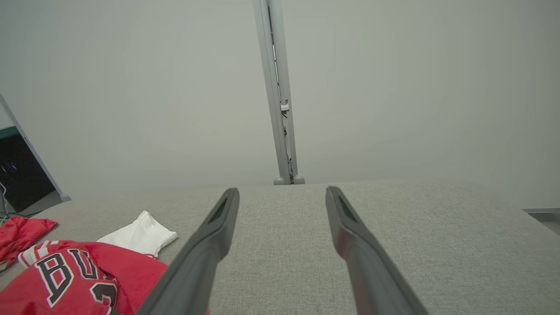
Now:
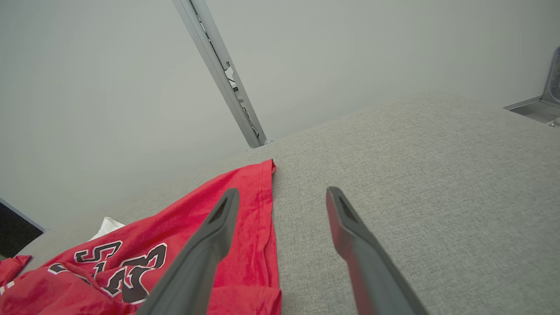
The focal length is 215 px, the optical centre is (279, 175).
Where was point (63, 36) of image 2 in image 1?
[150, 34]
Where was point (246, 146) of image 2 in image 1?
[277, 175]
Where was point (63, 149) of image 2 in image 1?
[110, 128]
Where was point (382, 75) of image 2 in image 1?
[423, 146]
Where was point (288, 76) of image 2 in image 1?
[336, 124]
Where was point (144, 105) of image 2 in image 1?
[198, 112]
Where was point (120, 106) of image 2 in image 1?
[177, 106]
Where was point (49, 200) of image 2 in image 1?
[78, 168]
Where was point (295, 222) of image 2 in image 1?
[337, 280]
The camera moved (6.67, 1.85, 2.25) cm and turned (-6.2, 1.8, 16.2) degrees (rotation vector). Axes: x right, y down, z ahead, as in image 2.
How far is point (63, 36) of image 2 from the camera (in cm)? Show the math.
Same point in image 1: (150, 34)
Lens distortion: too large to triangulate
Depth ≈ 51.9 cm
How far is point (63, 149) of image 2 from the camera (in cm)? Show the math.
Same point in image 1: (110, 128)
Lens distortion: too large to triangulate
Depth ≈ 68.7 cm
